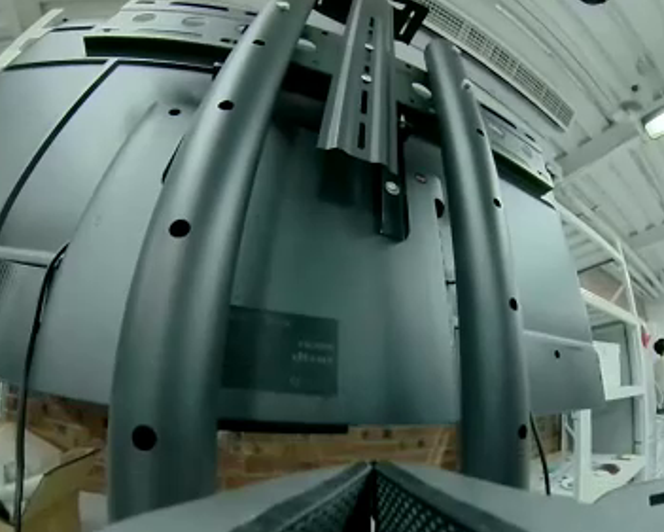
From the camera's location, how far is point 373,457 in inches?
40.79

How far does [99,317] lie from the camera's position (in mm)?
173

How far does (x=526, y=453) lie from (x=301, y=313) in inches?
7.44

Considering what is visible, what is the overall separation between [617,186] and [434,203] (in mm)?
3044

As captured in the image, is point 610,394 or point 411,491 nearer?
point 411,491

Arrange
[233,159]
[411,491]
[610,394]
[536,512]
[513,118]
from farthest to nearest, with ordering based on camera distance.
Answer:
[513,118] → [610,394] → [233,159] → [411,491] → [536,512]

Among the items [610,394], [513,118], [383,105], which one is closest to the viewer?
[383,105]

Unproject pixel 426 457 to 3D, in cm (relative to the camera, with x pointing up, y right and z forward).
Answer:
(-88.1, 43.0, 108.7)

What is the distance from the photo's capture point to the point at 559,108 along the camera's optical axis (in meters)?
1.364

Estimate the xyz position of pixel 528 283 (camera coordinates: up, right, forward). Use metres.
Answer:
(-0.017, 0.307, 0.388)

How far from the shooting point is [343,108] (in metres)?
0.274

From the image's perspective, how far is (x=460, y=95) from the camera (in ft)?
0.953

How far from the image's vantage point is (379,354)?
0.723ft

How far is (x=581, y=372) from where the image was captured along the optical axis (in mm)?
308

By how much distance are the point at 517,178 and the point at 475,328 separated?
320 mm

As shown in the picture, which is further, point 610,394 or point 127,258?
point 610,394

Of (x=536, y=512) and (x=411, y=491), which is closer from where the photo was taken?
(x=536, y=512)

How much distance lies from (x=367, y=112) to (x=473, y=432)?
0.997 feet

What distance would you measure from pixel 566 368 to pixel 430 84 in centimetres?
42.2

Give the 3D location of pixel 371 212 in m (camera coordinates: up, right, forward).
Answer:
(0.055, 0.040, 0.292)

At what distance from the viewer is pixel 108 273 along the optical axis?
0.190 metres

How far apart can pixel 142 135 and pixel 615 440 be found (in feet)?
7.712

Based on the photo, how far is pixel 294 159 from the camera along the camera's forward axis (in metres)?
0.296
